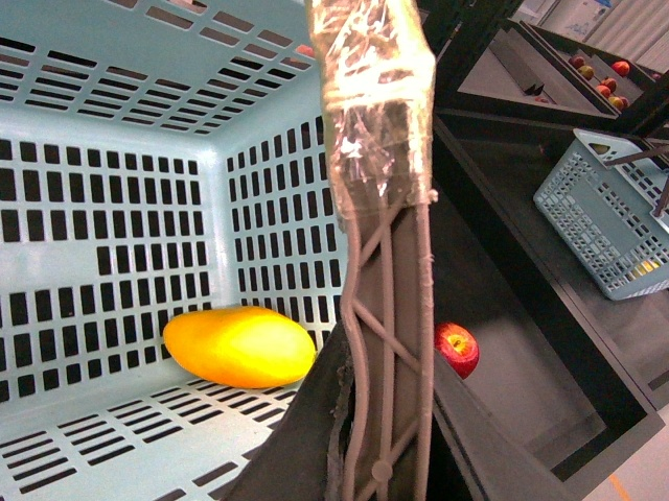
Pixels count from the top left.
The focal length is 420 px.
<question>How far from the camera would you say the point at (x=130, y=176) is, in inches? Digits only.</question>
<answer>12.9</answer>
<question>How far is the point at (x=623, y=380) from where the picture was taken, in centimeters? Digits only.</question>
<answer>65.5</answer>
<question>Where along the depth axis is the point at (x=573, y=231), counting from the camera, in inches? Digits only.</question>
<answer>39.5</answer>
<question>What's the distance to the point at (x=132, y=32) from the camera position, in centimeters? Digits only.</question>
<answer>21.9</answer>
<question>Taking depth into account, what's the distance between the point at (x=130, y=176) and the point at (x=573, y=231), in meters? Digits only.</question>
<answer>1.003</answer>
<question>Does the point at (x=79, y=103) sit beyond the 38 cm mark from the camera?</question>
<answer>Nope</answer>
